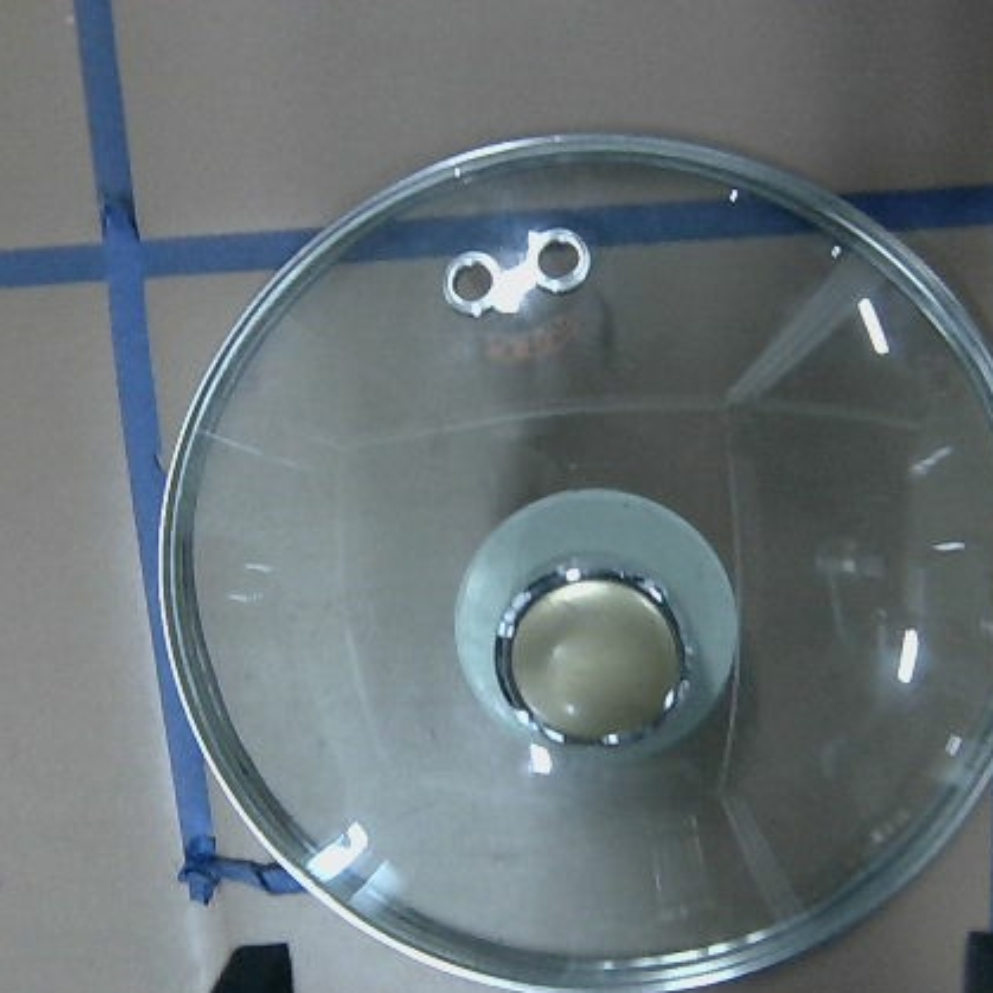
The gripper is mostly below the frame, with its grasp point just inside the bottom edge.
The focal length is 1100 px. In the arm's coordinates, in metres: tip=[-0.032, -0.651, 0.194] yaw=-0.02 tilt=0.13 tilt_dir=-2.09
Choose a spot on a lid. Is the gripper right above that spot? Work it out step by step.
Lid: pixel (678, 498)
Spot straight below the gripper: (610, 628)
Offset right in the image ≈ 0.021 m
Offset up in the image ≈ 0.041 m
Image right, in the arm's axes = (cos(yaw), sin(yaw)) = (cos(-0.02), sin(-0.02)) = (1.000, -0.020)
Image up, in the arm's axes = (-sin(yaw), cos(yaw)) = (0.020, 1.000)
Move = offset right × image right + offset up × image up = 0.021 × (1.000, -0.020) + 0.041 × (0.020, 1.000) = (0.022, 0.041) m
New position = tip + move = (-0.032, -0.651) + (0.022, 0.041) = (-0.010, -0.610) m
Distance to move = √(0.022² + 0.041²) = 0.047 m
Lined up (within 0.02 m)? 0.047 ≥ 0.02, so no
